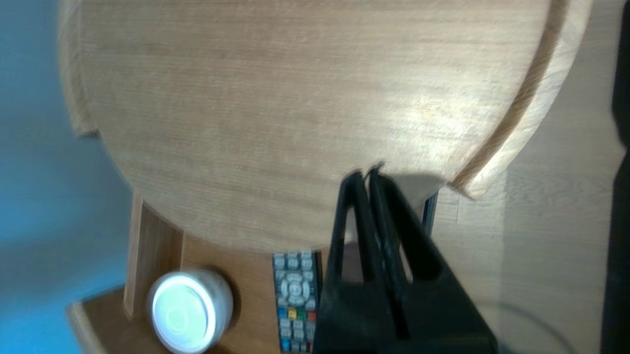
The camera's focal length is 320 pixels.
Input: the camera and the spot at pixel [103, 92] more than 15 cm apart?
1) No
2) Yes
Output: 2) Yes
Input: Looking at this photo, what's the depth of the spot at pixel [545, 35]?
1) 13.6 cm
2) 19.3 cm
Output: 2) 19.3 cm
Input: Check the photo: how much farther is the spot at pixel [586, 74] than the spot at pixel [494, 100]?
1) 195.0 cm
2) 47.2 cm
3) 396.5 cm
4) 95.9 cm
Output: 2) 47.2 cm
Input: What's the z-distance of the spot at pixel [538, 27] from the camera?
1) 12.2 cm
2) 31.3 cm
3) 19.5 cm
4) 50.1 cm
Output: 3) 19.5 cm
Input: Tell me how far into the scene the spot at pixel [124, 125] sits, measured from the camera.
1) 28.4 cm
2) 42.2 cm
Output: 1) 28.4 cm
Input: The spot at pixel [271, 271] is less than 20 cm from camera, true?
1) No
2) Yes
Output: 1) No
